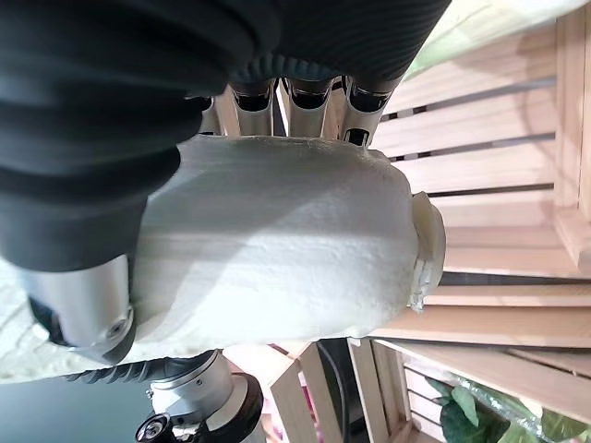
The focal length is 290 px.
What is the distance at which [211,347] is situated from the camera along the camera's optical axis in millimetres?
112

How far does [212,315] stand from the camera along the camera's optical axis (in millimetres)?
95

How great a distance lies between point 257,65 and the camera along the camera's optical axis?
7.1 cm

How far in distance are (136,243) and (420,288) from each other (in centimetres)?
10.0

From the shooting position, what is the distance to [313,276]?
0.089m

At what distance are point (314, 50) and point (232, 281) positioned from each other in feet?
0.211

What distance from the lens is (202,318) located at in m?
0.096

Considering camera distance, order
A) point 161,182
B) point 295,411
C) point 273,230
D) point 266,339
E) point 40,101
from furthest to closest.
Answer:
point 295,411
point 266,339
point 273,230
point 161,182
point 40,101

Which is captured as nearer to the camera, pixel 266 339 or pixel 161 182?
pixel 161 182

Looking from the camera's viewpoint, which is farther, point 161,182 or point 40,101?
point 161,182

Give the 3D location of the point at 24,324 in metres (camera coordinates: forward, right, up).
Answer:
(0.098, -0.086, -0.030)

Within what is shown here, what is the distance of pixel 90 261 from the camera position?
0.208 feet

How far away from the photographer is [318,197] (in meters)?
0.090

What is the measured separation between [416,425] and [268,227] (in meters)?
0.949

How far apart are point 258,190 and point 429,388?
2.656 feet

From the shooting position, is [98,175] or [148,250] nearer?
[98,175]

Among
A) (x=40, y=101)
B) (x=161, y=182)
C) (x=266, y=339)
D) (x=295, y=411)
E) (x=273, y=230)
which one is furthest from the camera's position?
(x=295, y=411)

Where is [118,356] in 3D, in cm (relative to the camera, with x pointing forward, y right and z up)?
(9.4, -5.2, -3.9)

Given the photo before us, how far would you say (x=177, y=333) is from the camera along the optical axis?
0.099m

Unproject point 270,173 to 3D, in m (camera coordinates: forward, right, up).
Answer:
(0.094, -0.004, 0.020)

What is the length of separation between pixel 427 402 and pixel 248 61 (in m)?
0.894

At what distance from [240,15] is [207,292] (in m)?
0.070

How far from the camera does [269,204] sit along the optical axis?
0.289 ft
